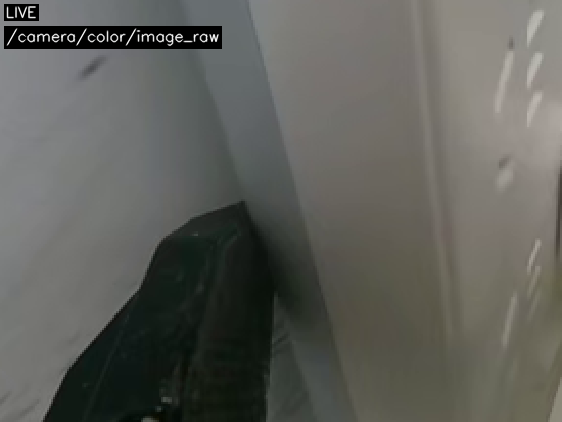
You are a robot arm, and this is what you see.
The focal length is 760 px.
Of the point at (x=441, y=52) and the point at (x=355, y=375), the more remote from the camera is the point at (x=355, y=375).
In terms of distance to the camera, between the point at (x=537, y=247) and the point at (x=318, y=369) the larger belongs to the point at (x=537, y=247).
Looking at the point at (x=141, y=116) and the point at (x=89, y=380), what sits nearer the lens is the point at (x=89, y=380).
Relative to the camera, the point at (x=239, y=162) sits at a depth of 9 centimeters.
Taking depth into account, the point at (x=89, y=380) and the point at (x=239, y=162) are 3 centimeters apart.
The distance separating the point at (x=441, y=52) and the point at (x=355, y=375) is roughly 5 centimeters.
